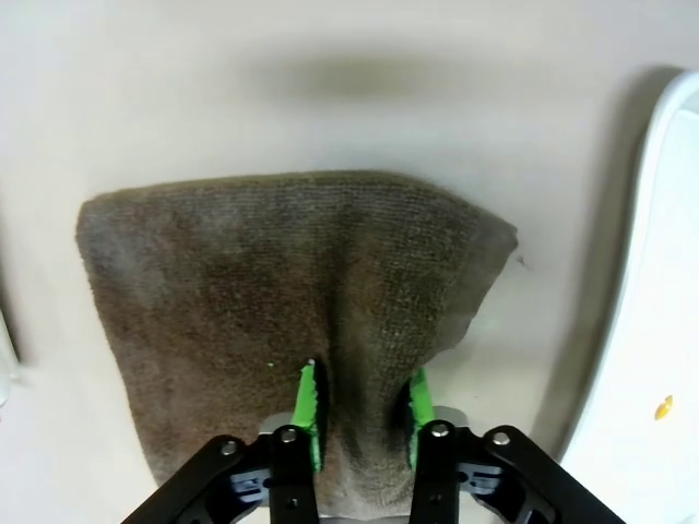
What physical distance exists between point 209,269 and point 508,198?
112 mm

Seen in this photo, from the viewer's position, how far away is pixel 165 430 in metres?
0.17

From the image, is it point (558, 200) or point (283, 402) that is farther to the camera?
point (283, 402)

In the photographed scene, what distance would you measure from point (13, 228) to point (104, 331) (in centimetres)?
7.0

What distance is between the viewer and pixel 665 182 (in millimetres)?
128

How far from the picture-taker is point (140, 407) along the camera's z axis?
16.8 cm

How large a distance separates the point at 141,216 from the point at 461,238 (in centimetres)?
11.7

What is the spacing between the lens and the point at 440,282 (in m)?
0.13

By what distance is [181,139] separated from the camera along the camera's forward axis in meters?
0.13

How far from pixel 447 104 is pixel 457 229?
0.04m

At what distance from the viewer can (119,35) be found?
116 millimetres

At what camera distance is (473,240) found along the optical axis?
0.433ft

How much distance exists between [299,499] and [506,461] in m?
0.05

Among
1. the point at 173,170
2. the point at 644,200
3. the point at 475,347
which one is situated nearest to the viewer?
the point at 644,200

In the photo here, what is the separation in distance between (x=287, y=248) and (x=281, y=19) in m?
0.08

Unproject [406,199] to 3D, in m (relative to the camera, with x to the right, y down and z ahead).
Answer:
(0.019, -0.023, 0.128)

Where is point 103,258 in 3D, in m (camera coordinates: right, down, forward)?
(-0.101, -0.004, 0.143)

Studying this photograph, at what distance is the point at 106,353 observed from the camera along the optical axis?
16.1cm

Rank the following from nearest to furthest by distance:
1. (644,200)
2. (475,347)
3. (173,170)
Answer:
(644,200)
(173,170)
(475,347)

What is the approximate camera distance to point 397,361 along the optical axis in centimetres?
13.8

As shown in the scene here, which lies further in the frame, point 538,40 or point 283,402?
point 283,402

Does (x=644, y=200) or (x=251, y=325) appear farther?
(x=251, y=325)

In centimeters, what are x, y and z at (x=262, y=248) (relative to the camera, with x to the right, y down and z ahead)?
(-3.0, -0.7, 13.8)
